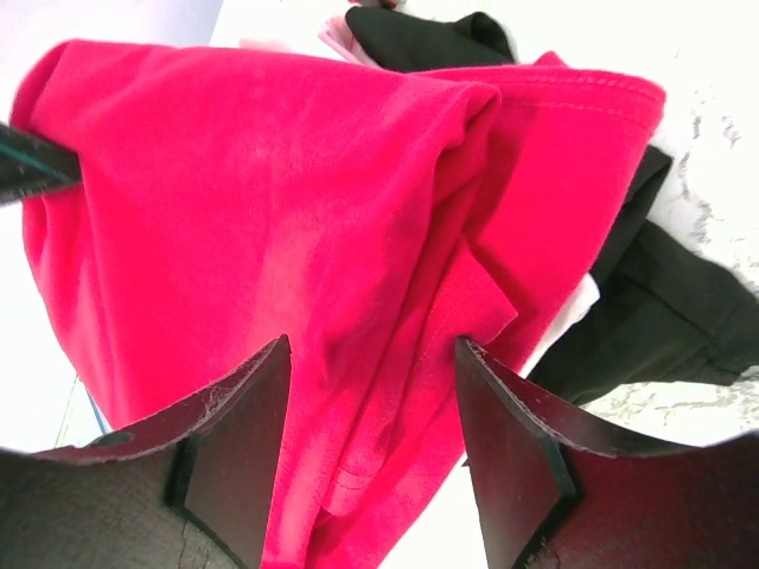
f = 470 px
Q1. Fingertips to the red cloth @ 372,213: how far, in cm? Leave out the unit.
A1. 4.5

